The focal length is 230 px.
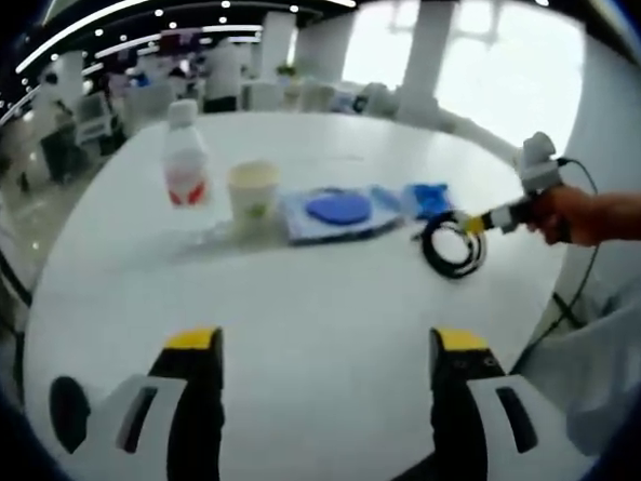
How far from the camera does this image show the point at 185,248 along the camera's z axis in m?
0.26

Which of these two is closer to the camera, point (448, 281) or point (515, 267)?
point (448, 281)

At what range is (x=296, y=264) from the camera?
0.888 feet

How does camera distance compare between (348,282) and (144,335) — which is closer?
(144,335)

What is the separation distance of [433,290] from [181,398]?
290 millimetres

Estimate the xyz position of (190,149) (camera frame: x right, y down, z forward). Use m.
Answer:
(-0.133, -0.092, 0.195)

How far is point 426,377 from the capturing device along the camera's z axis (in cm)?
17.9

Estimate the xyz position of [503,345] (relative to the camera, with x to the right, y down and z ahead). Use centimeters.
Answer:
(23.7, 13.9, 20.5)

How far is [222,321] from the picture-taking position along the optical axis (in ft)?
0.65

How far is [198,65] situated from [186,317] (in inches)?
119.44

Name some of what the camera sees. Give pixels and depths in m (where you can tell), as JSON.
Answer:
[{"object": "paper cup", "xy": [253, 188], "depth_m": 0.243}, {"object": "clear bottle", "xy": [185, 160]}]

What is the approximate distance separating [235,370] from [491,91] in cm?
284.7

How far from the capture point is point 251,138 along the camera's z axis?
1.937 ft

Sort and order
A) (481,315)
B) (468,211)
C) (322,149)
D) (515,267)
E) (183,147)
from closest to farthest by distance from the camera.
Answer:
(183,147) → (481,315) → (515,267) → (468,211) → (322,149)

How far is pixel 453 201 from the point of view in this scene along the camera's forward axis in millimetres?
486

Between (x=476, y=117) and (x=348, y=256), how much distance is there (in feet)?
8.64

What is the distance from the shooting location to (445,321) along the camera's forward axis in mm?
232

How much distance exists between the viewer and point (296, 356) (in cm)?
18.7
